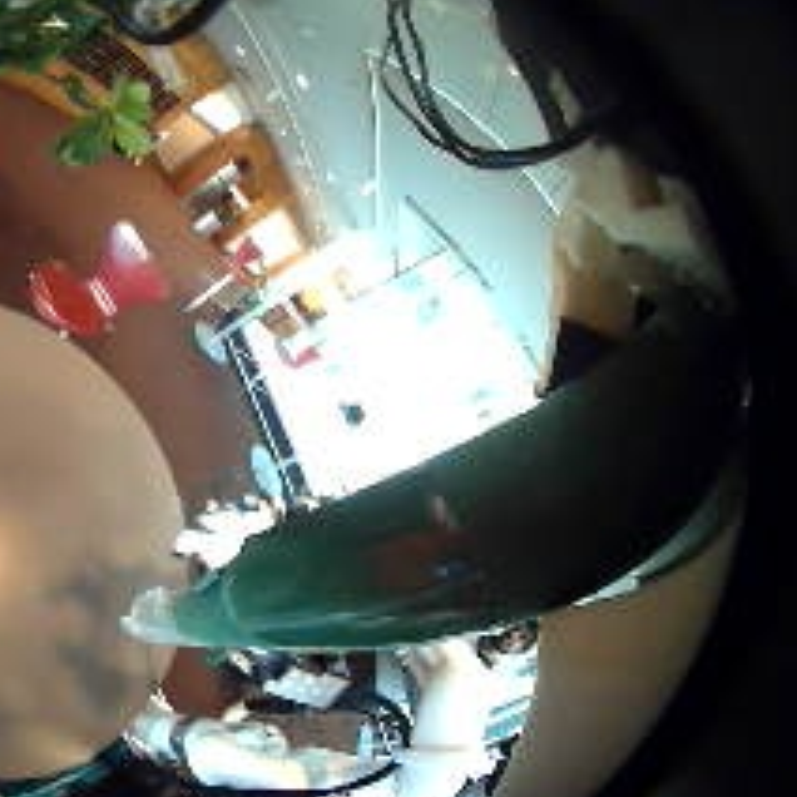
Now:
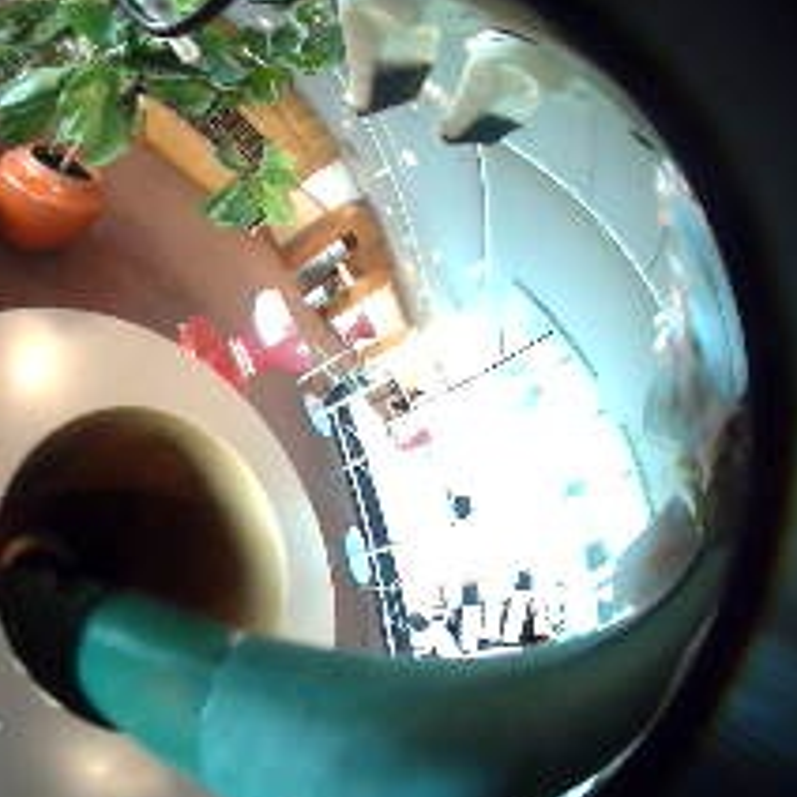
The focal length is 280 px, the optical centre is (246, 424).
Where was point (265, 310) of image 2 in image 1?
[120, 246]
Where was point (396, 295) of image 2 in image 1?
[294, 215]
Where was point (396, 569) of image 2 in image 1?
[305, 477]
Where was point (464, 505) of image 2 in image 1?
[356, 412]
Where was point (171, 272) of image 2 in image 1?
[36, 218]
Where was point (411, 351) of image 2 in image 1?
[308, 270]
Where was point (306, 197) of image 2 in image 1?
[195, 121]
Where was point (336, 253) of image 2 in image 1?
[228, 177]
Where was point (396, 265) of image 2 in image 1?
[293, 185]
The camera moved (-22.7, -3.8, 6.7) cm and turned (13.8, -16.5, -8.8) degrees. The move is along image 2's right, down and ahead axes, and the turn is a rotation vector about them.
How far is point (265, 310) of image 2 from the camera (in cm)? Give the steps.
Same point in image 1: (120, 246)
Lens distortion: too large to triangulate
Depth by eye ~ 145.4 cm
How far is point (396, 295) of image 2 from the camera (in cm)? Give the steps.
Same point in image 1: (294, 215)
Lens distortion: too large to triangulate
Depth by eye ~ 535.9 cm
